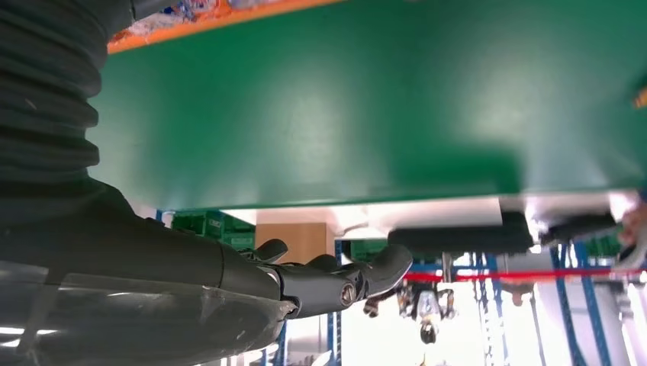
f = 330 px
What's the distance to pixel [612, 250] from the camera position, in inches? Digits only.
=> 82
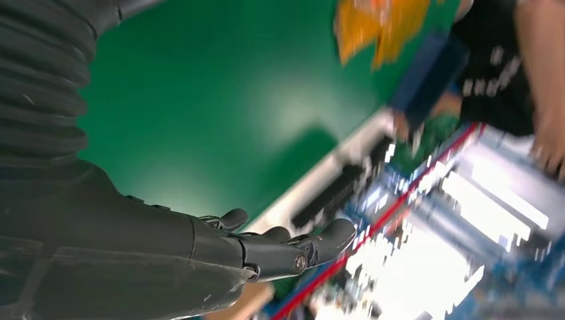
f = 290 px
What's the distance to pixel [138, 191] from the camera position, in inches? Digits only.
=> 17
